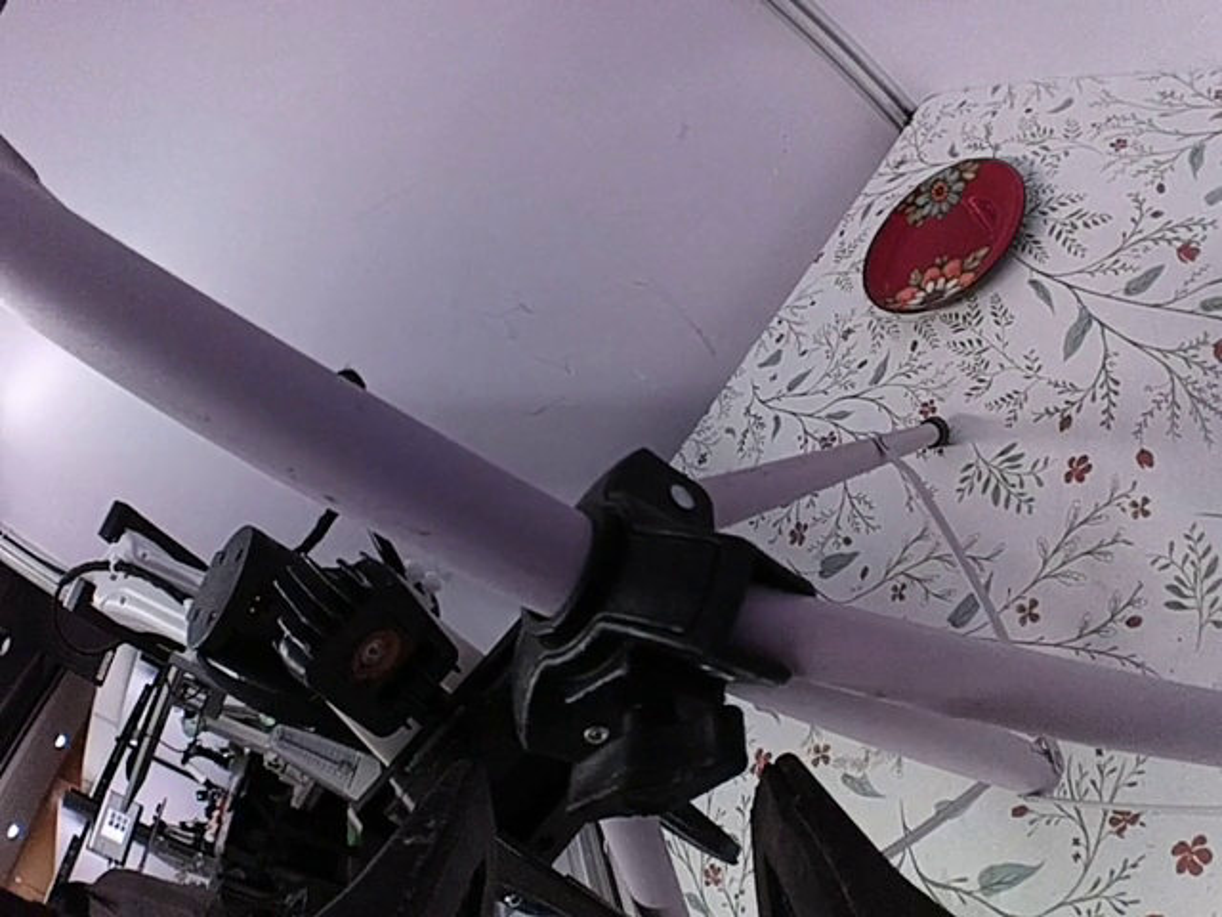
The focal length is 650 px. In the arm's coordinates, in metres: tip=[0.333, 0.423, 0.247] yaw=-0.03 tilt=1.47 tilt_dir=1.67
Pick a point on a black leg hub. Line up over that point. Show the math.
Black leg hub: at (640, 640)
Going straight down, the gripper lands at: (1079, 879)
Offset right in the image: about 0.018 m (measured parallel to the ground, though from here the point appears left of the landing spot)
Offset up in the image: about 0.014 m
Image right, in the arm's axes = (cos(yaw), sin(yaw)) = (cos(-0.03), sin(-0.03)) = (1.000, -0.030)
Image up, in the arm's axes = (-sin(yaw), cos(yaw)) = (0.030, 1.000)
Move = offset right * image right + offset up * image up = 0.018 * (1.000, -0.030) + 0.014 * (0.030, 1.000) = (0.018, 0.013) m
New position = tip + move = (0.333, 0.423) + (0.018, 0.013) = (0.351, 0.436) m
Distance to move = sqrt(0.018^2 + 0.013^2) = 0.022 m
Lined up already (within 0.02 m)? 0.022 >= 0.02, so no
